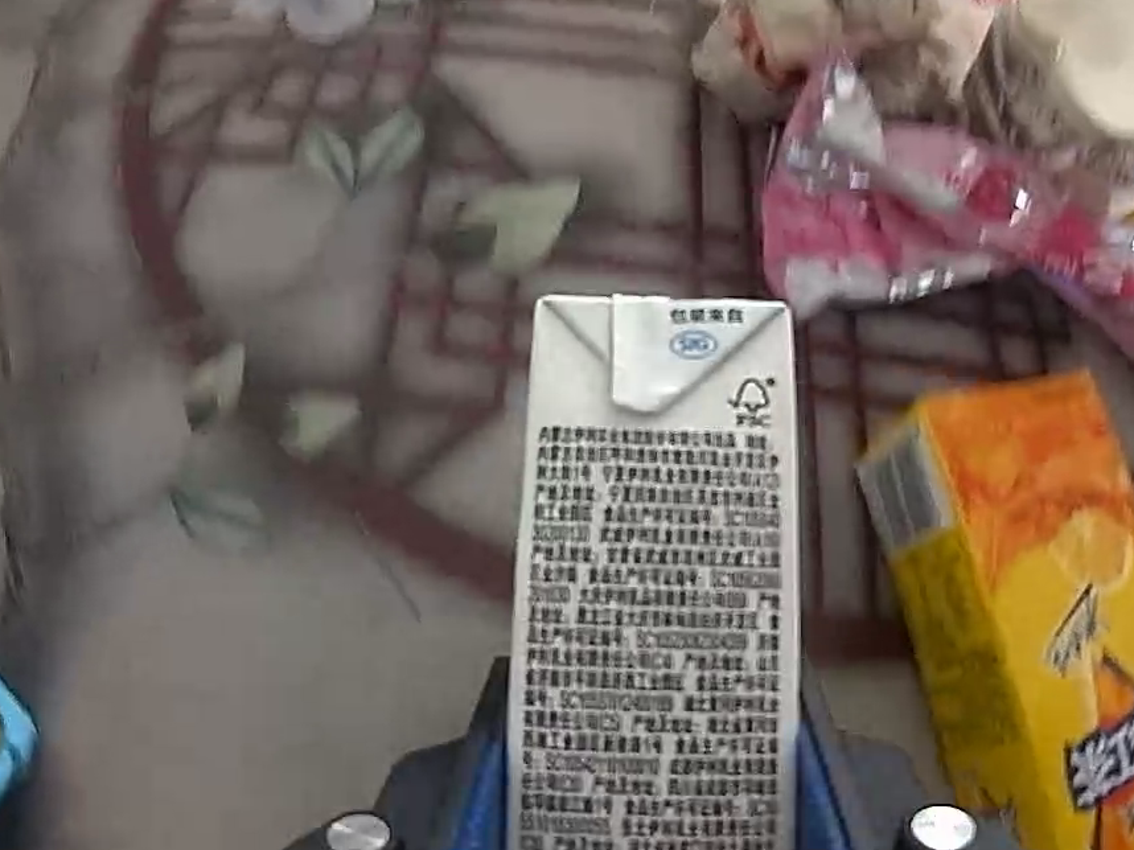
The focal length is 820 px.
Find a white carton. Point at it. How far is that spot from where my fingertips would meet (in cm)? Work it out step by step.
Where the fingertips would meet: pixel (652, 686), depth ~ 13.1 cm
White carton: pixel (654, 676), depth ~ 10.1 cm
Ahead = object depth - fingertip depth = 10.1 - 13.1 = -3.0 cm
Right of the fingertips ~ 0.0 cm
Down from the fingertips ~ -0.9 cm
Straight-line distance = sqrt(ahead**2 + right**2 + down**2) = sqrt((-3.0)**2 + 0.0**2 + (-0.9)**2) = 3.1 cm
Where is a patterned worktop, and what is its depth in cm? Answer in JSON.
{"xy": [291, 569], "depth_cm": 16.6}
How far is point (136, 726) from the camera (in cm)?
14.7
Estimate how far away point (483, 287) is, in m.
0.199
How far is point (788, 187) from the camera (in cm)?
19.8
